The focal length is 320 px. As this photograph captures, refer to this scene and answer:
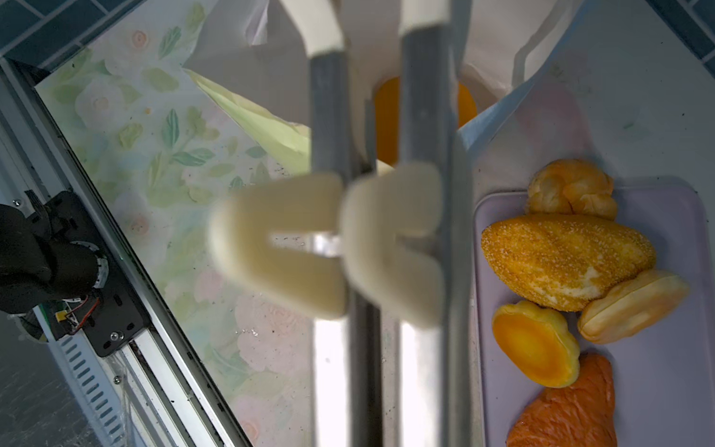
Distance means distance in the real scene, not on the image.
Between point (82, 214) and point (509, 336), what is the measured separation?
0.54 meters

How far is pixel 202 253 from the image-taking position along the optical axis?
0.42 meters

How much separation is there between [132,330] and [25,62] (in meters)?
0.41

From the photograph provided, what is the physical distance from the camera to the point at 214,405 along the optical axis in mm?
392

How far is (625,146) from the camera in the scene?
0.38 metres

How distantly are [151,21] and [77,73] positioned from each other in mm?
120

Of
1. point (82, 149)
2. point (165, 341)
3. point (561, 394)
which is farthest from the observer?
point (82, 149)

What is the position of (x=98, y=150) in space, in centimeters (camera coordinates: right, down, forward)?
(-34.1, -8.6, 46.6)

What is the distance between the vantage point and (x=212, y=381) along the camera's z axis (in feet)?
1.32

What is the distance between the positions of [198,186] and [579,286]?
1.493ft

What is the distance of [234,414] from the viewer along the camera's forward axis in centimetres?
39.3

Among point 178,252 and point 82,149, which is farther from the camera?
point 82,149

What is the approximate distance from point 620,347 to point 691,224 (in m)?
0.16

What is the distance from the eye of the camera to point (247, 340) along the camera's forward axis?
0.40 meters

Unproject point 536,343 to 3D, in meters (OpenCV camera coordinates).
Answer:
(0.184, 0.116, 0.306)

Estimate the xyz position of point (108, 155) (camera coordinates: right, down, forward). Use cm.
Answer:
(-32.7, -8.0, 46.3)

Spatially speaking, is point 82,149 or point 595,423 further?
point 82,149

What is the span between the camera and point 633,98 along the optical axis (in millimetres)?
386

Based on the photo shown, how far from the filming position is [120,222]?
44.5cm

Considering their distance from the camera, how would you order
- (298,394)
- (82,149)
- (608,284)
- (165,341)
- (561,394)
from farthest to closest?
(82,149)
(165,341)
(298,394)
(561,394)
(608,284)

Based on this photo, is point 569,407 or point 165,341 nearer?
point 569,407

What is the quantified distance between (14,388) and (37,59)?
0.43 metres

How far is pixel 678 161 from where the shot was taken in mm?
367
